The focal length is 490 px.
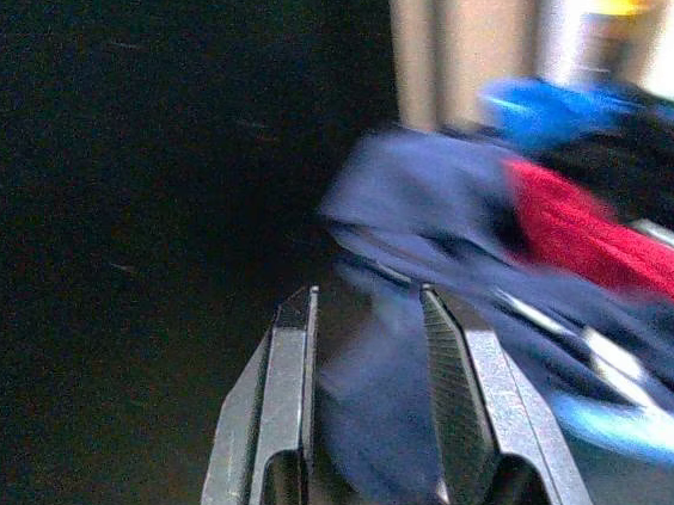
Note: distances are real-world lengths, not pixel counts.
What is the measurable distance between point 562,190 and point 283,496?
11.52 inches

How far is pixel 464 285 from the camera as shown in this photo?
26.6cm

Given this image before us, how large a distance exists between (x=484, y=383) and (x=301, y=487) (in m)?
0.032

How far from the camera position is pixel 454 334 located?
8.8 centimetres

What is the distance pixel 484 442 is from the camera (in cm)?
7.2

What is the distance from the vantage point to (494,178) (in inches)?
12.60

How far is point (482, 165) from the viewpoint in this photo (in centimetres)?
32.4

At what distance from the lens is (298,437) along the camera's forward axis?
69 millimetres

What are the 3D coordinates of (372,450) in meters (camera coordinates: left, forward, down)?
(-0.018, 0.248, 0.100)

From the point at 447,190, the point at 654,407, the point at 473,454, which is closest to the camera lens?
the point at 473,454

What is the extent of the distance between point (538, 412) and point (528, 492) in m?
0.012

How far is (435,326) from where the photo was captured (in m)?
0.101

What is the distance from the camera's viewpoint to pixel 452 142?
0.347 metres

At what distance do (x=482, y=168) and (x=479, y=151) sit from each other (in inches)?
0.85

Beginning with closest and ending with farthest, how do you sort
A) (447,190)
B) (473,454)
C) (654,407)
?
(473,454)
(654,407)
(447,190)

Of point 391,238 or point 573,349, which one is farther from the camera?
point 391,238

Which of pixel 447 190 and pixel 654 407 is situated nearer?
pixel 654 407

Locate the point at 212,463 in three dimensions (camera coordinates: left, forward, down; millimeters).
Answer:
(17, 67, 29)

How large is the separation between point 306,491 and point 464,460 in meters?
0.026

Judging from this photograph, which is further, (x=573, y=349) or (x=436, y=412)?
(x=573, y=349)

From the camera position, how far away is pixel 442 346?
94mm

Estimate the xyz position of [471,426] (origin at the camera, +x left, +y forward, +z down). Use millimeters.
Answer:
(-21, 76, 27)
